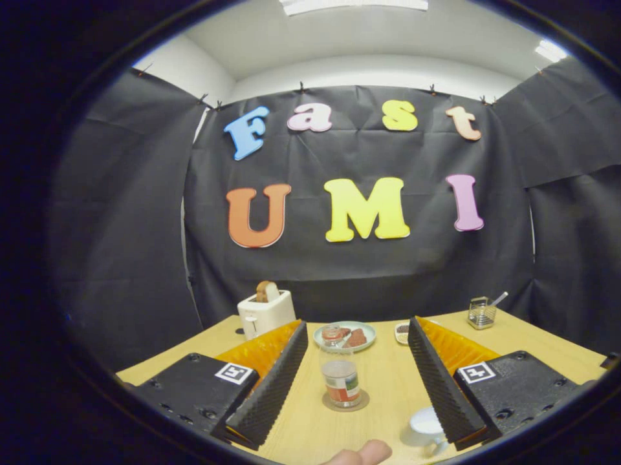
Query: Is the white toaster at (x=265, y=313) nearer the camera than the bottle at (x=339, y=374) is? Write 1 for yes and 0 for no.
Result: 0
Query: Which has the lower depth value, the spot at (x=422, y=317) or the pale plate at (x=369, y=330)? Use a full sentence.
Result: Between the spot at (x=422, y=317) and the pale plate at (x=369, y=330), the one that comes first in depth is the pale plate at (x=369, y=330).
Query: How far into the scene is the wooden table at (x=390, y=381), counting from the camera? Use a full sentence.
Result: The picture puts the wooden table at (x=390, y=381) at a depth of 33.4 cm.
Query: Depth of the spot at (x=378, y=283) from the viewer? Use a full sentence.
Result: The z-distance from the camera to the spot at (x=378, y=283) is 78.5 cm.
